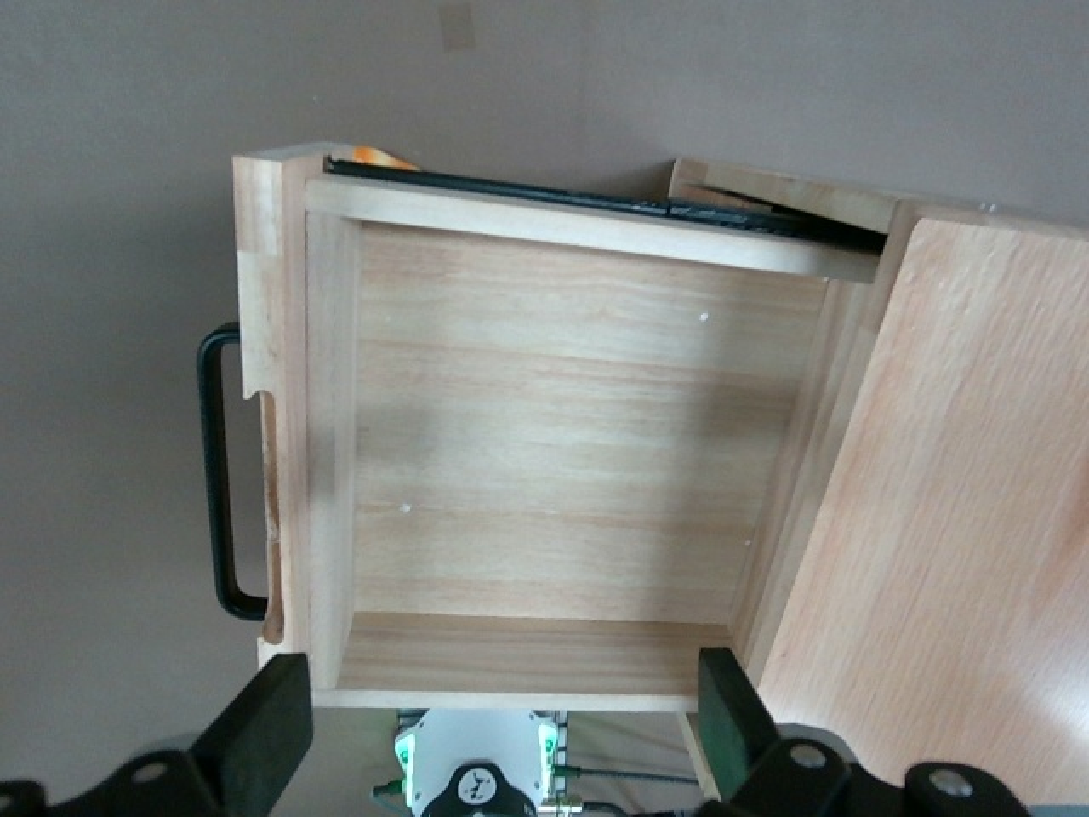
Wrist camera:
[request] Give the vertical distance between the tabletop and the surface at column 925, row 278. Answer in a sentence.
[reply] It's 333 millimetres up.
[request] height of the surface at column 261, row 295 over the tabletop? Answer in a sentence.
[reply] Its height is 318 millimetres.
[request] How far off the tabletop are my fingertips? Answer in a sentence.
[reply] The tips are 441 millimetres up.
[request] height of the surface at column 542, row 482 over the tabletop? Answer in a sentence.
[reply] Its height is 213 millimetres.
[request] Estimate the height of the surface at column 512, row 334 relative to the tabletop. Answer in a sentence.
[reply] Its height is 215 millimetres.
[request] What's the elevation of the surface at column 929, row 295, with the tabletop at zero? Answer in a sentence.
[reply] It's 333 millimetres up.
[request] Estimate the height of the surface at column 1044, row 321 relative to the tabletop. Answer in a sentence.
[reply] Its height is 333 millimetres.
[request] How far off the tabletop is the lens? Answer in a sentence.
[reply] The camera is at 571 millimetres.
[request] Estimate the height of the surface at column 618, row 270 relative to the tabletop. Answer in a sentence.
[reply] Its height is 216 millimetres.
